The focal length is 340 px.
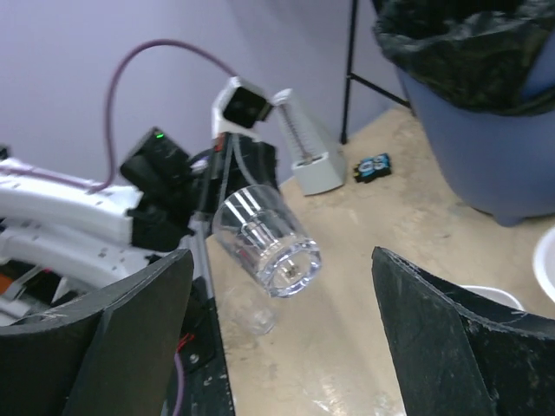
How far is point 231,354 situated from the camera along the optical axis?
1.749 ft

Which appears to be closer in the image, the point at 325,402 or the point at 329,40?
the point at 325,402

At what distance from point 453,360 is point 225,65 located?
695mm

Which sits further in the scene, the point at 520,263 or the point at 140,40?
the point at 140,40

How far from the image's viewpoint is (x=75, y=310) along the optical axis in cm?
8.0

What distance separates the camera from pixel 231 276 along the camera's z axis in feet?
2.189

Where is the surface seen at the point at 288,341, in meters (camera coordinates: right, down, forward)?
(0.006, 0.188, 0.497)

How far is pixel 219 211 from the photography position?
26.0 centimetres

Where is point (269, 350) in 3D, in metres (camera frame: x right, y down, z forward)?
(-0.022, 0.203, 0.502)

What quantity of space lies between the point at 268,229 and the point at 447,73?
0.206 m

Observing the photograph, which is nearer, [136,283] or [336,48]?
[136,283]

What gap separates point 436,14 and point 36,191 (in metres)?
0.538

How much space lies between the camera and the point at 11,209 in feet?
1.349

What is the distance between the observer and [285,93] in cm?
61.1

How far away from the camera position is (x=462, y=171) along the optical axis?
0.406 m

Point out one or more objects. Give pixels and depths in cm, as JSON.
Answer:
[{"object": "tumbler", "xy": [264, 238], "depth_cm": 23.5}]

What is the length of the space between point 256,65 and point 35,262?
0.519 m

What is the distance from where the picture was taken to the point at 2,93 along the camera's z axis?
0.609m
